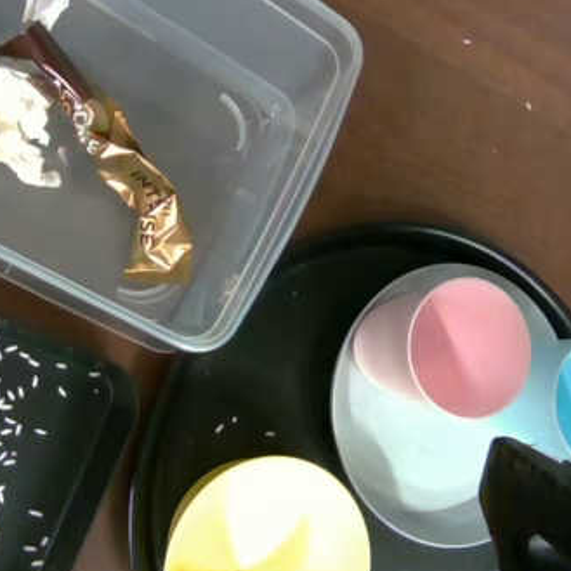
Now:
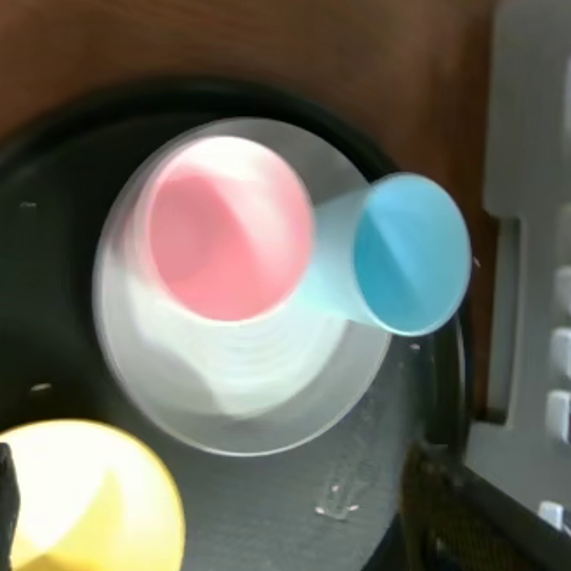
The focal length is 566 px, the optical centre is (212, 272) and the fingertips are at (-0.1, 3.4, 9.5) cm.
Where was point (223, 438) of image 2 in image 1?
[401, 520]
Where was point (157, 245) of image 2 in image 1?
[414, 339]
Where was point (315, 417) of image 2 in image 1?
[476, 528]
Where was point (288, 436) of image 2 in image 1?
[455, 537]
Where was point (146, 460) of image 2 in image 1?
[350, 506]
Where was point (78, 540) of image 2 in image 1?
[270, 567]
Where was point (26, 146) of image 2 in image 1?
[308, 250]
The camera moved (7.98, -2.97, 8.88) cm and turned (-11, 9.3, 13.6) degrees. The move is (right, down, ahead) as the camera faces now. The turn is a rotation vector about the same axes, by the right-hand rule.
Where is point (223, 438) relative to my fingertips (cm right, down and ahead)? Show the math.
In image 1: (401, 520)
Lens distortion: small
Corrected for the turn = (401, 520) rotated by (11, -9.3, -13.6) degrees = (332, 357)
Parallax in x = 332 − 223 = 109 px
Pixels from centre = 332 − 212 = 120 px
Depth = (focal length × move right − pixels from centre × move ahead) / parallax = (566 × 7.98 − 120 × 8.88) / 109 = (4516.68 − 1065.6) / 109 = 3451.08 / 109 = 31.7 cm
Right of the camera = (x − centre x) × depth / focal length = (223 − 212) × 31.7 / 566 = 0.6 cm
Down from the camera = (y − centre y) × depth / focal length = (438 − 272) × 31.7 / 566 = 9.3 cm
From the fingertips = (right, down, depth) − fingertips = (0.6, 9.3, 31.7) − (-0.1, 3.4, 9.5) = (0.7, 5.9, 22.2) cm
Is that point where the fingertips would close? no
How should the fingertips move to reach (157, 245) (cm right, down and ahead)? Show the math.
In image 1: (414, 339)
Lens distortion: small
Corrected for the turn = (414, 339) rotated by (11, -9.3, -13.6) degrees = (313, 193)
Parallax in x = 313 − 157 = 156 px
Pixels from centre = 313 − 212 = 101 px
Depth = (focal length × move right − pixels from centre × move ahead) / parallax = (566 × 7.98 − 101 × 8.88) / 156 = (4516.68 − 896.88) / 156 = 3619.8 / 156 = 23.2 cm
Right of the camera = (x − centre x) × depth / focal length = (157 − 212) × 23.2 / 566 = -2.3 cm
Down from the camera = (y − centre y) × depth / focal length = (245 − 272) × 23.2 / 566 = -1.1 cm
From the fingertips = (right, down, depth) − fingertips = (-2.3, -1.1, 23.2) − (-0.1, 3.4, 9.5) = (-2.2, -4.5, 13.7) cm
Is that point where the fingertips would close? no
